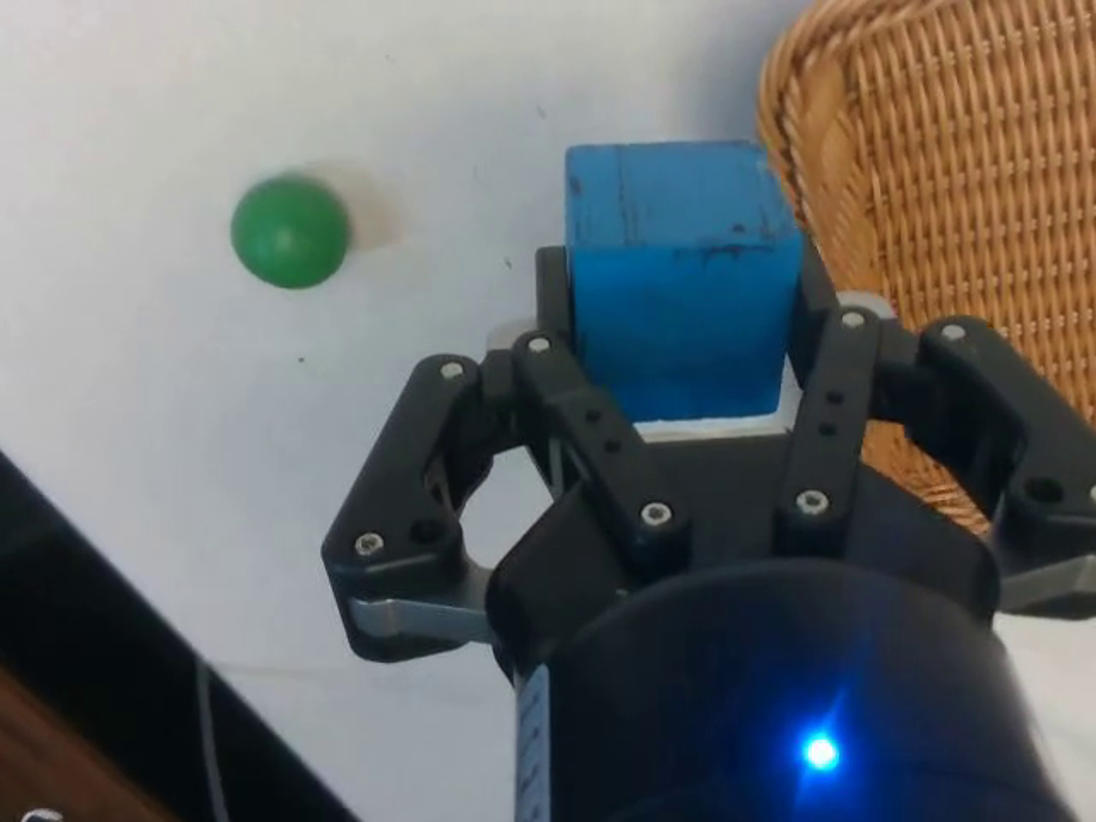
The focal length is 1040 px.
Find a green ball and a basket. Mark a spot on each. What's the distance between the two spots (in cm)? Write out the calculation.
Green ball: at (291, 226), depth ≈ 39.2 cm
Basket: at (927, 127), depth ≈ 37.0 cm
Gap across the image ≈ 23.2 cm
Depth gap = 39.2 − 37.0 = 2.2 cm
Total distance = √(gap across the image² + depth gap²) = √(23.2² + 2.2²) = 23.3 cm
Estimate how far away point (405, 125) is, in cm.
39.9
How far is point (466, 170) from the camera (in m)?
0.410
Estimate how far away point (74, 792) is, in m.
0.838
